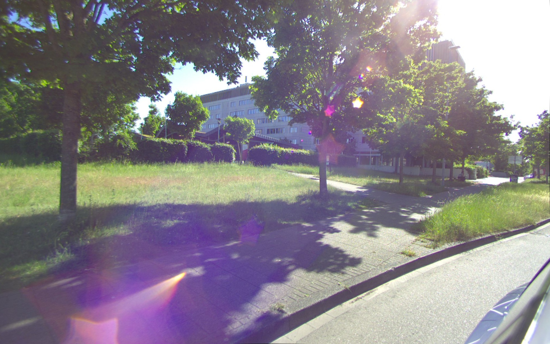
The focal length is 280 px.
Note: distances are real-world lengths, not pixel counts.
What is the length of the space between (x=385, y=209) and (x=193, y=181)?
801 centimetres

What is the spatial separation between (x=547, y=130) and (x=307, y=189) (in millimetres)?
31596

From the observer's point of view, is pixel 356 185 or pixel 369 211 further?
pixel 356 185

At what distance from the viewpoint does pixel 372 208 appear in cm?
902

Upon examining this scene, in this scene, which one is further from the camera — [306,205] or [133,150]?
[133,150]

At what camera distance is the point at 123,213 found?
650cm

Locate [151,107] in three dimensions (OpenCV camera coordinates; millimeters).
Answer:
(-13144, -6535, 31329)

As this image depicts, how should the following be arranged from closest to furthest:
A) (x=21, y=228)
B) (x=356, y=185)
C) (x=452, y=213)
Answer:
1. (x=21, y=228)
2. (x=452, y=213)
3. (x=356, y=185)

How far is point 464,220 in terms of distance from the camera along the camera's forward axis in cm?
626

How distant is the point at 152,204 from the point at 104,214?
2064mm

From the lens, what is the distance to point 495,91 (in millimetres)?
26740

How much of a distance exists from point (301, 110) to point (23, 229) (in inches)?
328

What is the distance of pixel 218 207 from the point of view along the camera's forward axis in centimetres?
733

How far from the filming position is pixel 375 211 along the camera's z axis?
330 inches

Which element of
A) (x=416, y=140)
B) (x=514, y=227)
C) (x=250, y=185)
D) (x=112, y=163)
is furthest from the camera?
(x=112, y=163)

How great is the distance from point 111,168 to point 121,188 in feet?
28.6

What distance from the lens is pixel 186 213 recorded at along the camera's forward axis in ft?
21.8

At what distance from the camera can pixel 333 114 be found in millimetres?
10094

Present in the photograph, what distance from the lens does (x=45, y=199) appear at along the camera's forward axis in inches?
307

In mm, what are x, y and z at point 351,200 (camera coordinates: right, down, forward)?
(2838, 1080, 10085)

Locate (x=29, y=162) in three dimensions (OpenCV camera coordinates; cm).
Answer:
(-1395, -33, 1639)

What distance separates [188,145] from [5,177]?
46.7 ft

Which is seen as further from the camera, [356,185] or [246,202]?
[356,185]
